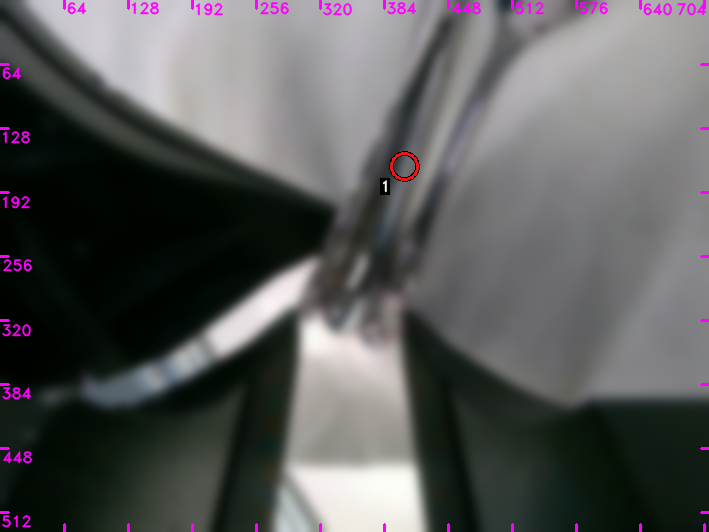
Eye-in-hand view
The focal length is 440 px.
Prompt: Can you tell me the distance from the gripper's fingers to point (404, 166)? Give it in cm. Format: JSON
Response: {"answer_cm": 5}

